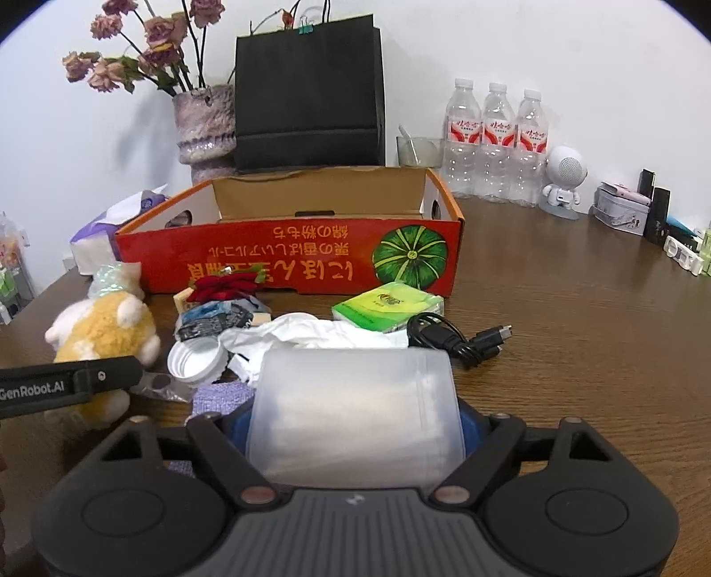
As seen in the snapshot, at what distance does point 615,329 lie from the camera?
0.761ft

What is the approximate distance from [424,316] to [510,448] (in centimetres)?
15.1

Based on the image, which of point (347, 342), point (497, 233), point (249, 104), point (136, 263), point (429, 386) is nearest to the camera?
point (429, 386)

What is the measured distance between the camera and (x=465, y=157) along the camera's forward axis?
506mm

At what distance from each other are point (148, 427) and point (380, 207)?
430 mm

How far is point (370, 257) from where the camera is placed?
0.256m

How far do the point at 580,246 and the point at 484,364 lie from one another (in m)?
0.329

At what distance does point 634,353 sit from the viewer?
8.06 inches

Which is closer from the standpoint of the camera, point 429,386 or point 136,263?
point 429,386

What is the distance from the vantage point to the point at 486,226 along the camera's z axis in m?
0.433

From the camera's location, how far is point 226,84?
1.526 ft

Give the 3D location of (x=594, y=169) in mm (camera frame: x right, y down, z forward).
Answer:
(483, -306, 488)

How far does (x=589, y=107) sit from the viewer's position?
417 millimetres

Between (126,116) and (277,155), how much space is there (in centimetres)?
53.3

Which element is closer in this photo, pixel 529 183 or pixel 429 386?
pixel 429 386

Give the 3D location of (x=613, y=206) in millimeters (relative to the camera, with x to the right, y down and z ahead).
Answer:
(489, -218, 458)

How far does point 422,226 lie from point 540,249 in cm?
23.3

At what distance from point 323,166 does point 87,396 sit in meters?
0.495

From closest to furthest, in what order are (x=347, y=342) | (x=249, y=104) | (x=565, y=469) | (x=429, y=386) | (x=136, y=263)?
(x=565, y=469), (x=429, y=386), (x=347, y=342), (x=136, y=263), (x=249, y=104)

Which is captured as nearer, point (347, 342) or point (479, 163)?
point (347, 342)

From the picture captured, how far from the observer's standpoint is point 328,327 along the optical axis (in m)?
0.194

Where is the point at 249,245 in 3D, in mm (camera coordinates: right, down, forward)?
(-88, -61, 256)

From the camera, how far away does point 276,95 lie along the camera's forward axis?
0.447m
